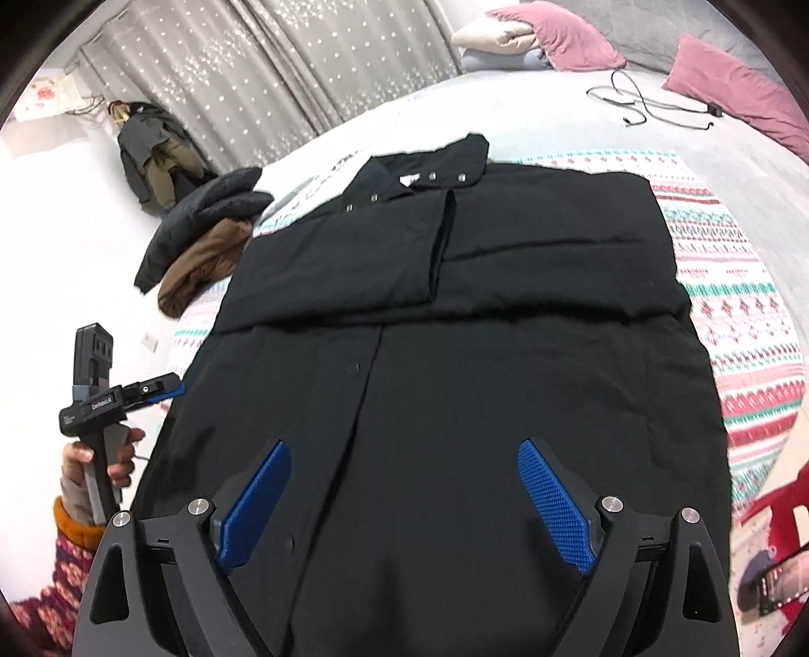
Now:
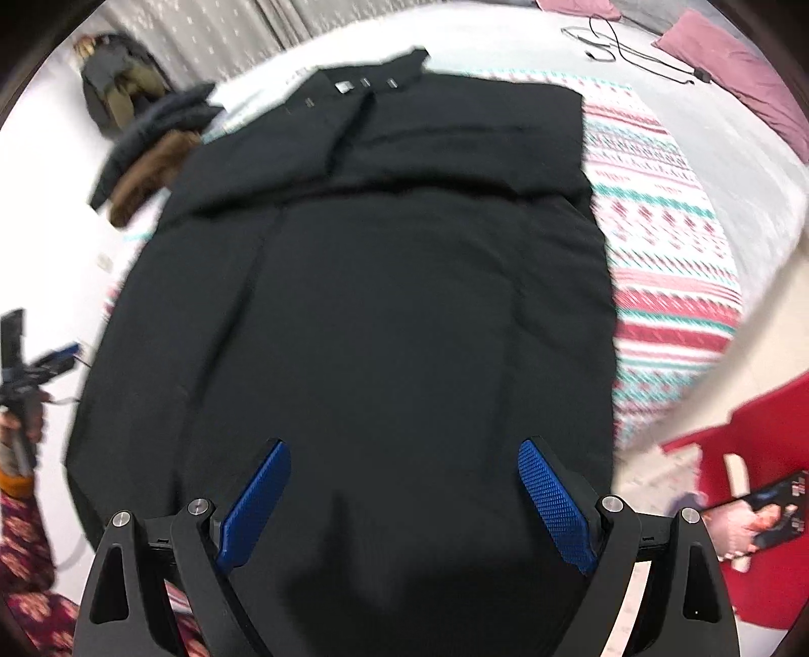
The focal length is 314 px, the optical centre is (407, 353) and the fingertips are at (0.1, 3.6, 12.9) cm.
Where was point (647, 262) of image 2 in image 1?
[736, 363]
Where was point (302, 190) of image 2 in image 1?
[401, 313]
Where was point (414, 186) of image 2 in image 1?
[530, 313]
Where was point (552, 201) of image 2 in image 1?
[661, 320]
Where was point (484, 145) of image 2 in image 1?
[591, 261]
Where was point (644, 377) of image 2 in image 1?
[742, 478]
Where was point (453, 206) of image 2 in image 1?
[574, 336]
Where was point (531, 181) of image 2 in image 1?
[642, 303]
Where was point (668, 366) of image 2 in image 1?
[758, 460]
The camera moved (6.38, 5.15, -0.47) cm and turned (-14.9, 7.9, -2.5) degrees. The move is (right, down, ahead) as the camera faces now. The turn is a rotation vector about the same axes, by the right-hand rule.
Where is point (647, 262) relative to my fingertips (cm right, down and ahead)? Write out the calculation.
Same point in image 1: (736, 363)
Lens distortion: too large to triangulate
Estimated depth: about 19.6 cm
Right of the camera: about 19.9 cm
Down from the camera: about -7.6 cm
From the fingertips = (right, down, depth) - fingertips = (19.9, -7.6, 19.6) - (0.1, 3.6, 12.9) = (19.8, -11.2, 6.7) cm
Would closing now pinch that exact spot? no
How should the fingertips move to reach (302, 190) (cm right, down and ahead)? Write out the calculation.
Same point in image 1: (401, 313)
Lens distortion: too large to triangulate
Estimated depth: about 26.6 cm
Right of the camera: about -10.4 cm
Down from the camera: about -16.1 cm
From the fingertips = (right, down, depth) - fingertips = (-10.4, -16.1, 26.6) - (0.1, 3.6, 12.9) = (-10.5, -19.7, 13.7) cm
Would closing now pinch that exact spot? no
